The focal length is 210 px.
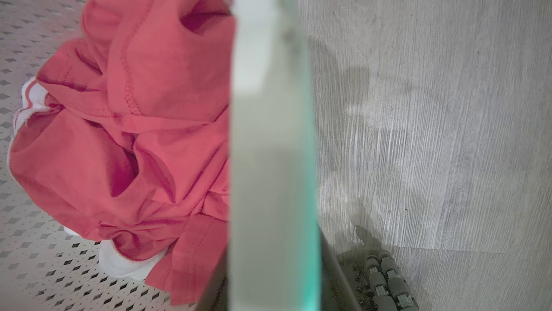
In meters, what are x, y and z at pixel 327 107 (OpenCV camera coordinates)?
(0.083, -0.074, 0.336)

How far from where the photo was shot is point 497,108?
280 millimetres

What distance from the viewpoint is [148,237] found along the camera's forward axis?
16.6cm

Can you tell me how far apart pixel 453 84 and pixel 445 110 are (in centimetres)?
3.8

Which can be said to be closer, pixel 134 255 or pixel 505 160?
pixel 134 255

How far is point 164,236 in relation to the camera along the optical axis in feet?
0.549

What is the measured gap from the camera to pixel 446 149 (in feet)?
1.005

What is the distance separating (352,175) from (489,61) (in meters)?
0.242

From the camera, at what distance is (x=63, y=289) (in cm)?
72.1

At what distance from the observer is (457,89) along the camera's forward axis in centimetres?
29.0

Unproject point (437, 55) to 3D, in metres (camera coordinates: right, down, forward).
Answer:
(0.228, -0.138, 0.289)

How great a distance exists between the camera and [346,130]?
334 millimetres

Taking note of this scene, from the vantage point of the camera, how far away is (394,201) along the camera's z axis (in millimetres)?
333

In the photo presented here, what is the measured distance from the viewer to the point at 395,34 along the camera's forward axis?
298 mm

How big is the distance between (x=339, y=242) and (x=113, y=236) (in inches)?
12.69

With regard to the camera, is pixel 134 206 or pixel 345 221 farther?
pixel 345 221

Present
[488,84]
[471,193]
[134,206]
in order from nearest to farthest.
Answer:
[134,206]
[488,84]
[471,193]

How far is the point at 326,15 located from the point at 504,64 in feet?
0.836

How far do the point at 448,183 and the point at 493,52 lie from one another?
0.627 ft

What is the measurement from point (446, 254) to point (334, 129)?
0.270 metres

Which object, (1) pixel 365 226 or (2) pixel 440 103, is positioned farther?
(1) pixel 365 226

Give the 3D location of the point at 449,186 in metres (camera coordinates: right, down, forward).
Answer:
(0.265, 0.050, 0.315)

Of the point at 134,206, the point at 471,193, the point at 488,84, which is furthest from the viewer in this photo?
the point at 471,193
